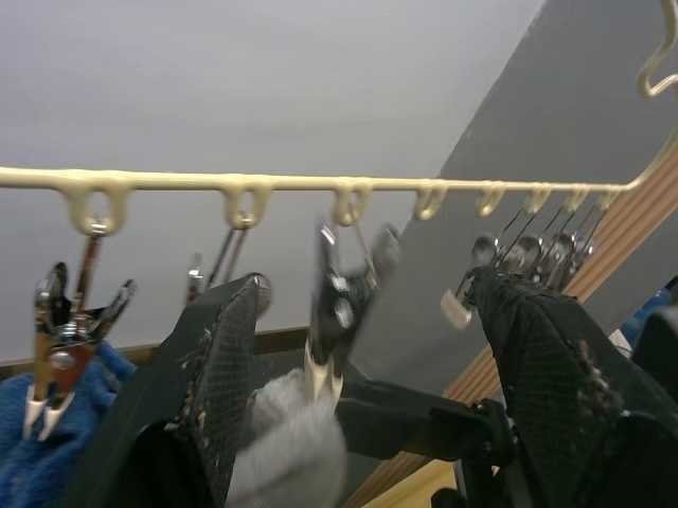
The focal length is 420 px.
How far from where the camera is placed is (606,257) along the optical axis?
0.443m

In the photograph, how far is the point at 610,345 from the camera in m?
0.067

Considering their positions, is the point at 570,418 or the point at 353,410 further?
the point at 353,410

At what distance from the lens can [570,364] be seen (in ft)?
0.214

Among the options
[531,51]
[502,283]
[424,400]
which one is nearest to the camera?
[502,283]

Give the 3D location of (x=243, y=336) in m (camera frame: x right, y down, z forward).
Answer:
(-0.019, 0.018, 0.088)

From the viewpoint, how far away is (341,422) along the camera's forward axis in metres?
0.120

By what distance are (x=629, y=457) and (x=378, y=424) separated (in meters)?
0.076

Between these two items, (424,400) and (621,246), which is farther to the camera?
(621,246)

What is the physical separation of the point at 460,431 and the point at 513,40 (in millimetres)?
977

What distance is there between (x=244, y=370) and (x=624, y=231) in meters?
0.476

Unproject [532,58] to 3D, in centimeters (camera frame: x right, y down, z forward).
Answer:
(41.6, -40.7, 86.3)

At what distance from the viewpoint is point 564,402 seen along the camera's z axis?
0.067 m

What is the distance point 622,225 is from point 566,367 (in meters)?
0.456

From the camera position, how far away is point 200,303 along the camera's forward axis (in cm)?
8.3

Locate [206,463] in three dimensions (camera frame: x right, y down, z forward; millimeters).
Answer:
(-20, 32, 63)

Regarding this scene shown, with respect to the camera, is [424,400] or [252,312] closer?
[252,312]

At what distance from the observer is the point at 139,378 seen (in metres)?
0.065

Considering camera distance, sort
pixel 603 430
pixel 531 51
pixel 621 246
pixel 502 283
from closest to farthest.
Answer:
pixel 603 430 → pixel 502 283 → pixel 621 246 → pixel 531 51

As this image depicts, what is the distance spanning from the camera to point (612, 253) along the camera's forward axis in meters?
0.439

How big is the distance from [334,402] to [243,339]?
4.5 centimetres

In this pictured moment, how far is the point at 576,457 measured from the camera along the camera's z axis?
65mm
